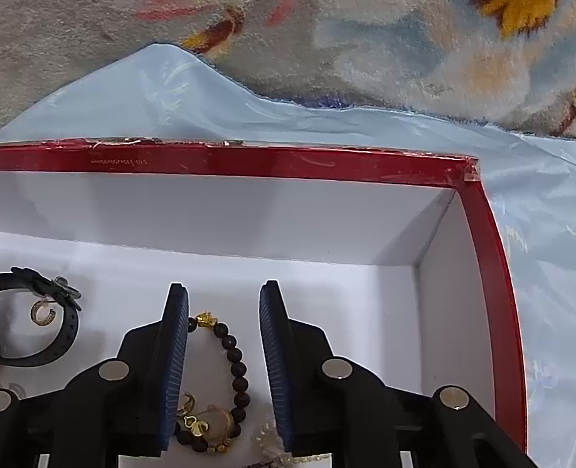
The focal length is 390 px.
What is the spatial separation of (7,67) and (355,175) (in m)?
0.272

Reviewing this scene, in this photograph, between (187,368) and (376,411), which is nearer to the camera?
(376,411)

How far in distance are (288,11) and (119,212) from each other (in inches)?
5.98

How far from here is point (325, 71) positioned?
0.802 ft

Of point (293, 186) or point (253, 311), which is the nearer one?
point (293, 186)

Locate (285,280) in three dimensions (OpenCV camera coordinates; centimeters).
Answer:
(-0.1, 2.6, 21.9)

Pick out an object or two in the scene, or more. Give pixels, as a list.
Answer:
- bead bracelet [237, 376]
- pearl strand [272, 435]

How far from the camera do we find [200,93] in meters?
0.216

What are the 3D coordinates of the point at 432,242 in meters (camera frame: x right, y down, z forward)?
(0.076, 0.005, 0.195)

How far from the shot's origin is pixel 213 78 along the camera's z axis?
0.227 m

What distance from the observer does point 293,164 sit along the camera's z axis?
0.529 feet

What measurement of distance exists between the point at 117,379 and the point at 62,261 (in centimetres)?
19.5

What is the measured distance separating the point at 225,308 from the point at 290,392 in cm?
13.8

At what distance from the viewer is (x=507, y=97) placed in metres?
0.241

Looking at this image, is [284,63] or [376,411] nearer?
[376,411]

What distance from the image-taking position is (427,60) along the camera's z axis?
8.73 inches

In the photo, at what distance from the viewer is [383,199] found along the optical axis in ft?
0.566

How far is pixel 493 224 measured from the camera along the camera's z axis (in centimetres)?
13.4
